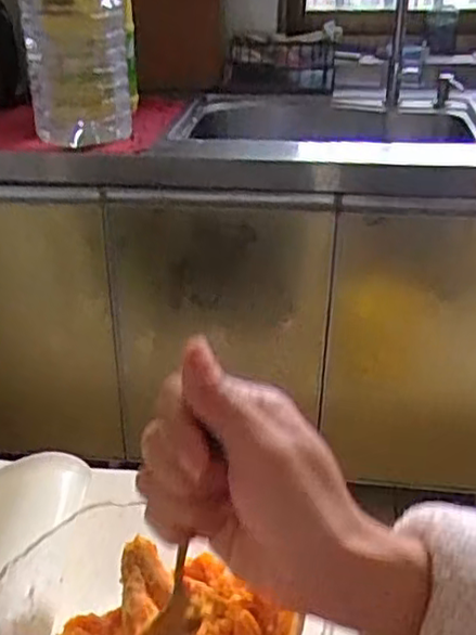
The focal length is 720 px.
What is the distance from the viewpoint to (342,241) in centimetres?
164.4

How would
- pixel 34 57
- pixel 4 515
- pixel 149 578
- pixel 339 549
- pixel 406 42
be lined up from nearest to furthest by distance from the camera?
pixel 339 549
pixel 149 578
pixel 4 515
pixel 34 57
pixel 406 42

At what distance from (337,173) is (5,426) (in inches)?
38.54

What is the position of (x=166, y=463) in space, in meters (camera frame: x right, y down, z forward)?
(-0.031, 0.062, 0.301)

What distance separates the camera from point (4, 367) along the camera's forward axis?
1.582 m

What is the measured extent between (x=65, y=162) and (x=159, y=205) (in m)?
0.171

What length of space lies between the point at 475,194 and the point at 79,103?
2.124 feet

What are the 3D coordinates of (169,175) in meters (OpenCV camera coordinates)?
(-0.113, -0.230, 1.201)

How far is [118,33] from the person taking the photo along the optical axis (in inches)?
46.31

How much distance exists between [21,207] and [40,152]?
5.73 inches

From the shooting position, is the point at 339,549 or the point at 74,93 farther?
the point at 74,93

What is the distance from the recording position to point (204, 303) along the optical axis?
58.38 inches

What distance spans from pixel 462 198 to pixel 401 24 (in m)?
0.610

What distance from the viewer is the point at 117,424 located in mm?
1693

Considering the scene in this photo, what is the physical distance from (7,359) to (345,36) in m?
1.015

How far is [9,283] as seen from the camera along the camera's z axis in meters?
1.443

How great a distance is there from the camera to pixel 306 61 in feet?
5.049

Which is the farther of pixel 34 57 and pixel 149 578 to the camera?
pixel 34 57

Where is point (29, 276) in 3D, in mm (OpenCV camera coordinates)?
(-415, -80, 1426)

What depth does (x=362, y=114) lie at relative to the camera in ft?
5.179

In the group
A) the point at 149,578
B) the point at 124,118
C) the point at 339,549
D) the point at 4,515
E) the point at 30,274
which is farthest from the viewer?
the point at 30,274

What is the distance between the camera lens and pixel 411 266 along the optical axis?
67.53 inches

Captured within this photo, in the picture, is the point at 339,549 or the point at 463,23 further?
the point at 463,23
